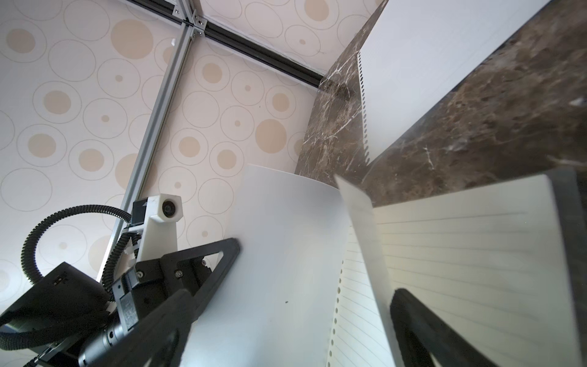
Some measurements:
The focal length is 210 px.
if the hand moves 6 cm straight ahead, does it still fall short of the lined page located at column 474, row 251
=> No
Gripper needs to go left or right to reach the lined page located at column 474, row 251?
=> right
